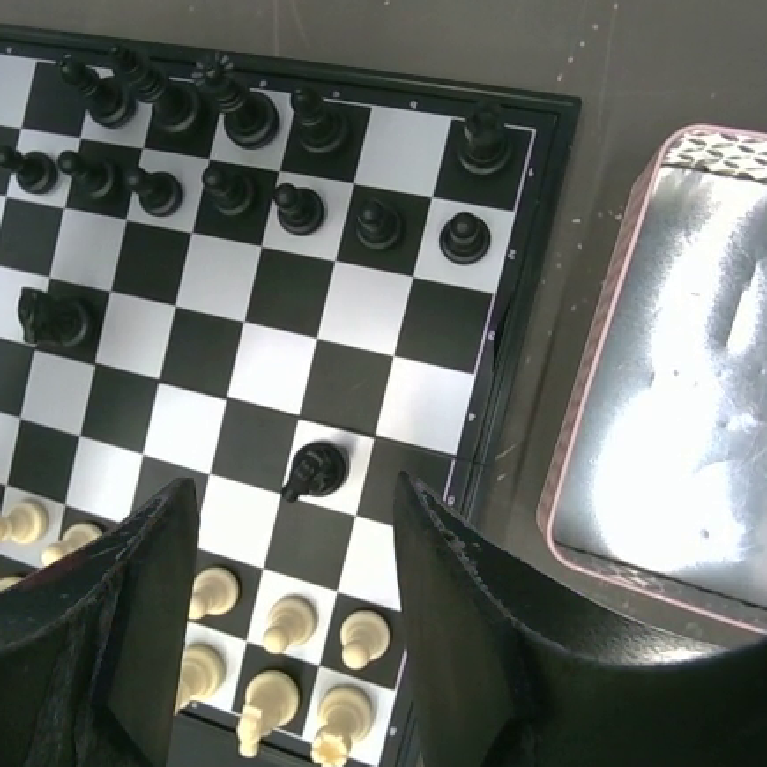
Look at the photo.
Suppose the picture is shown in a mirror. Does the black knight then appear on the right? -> Yes
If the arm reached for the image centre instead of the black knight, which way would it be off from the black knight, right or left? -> Right
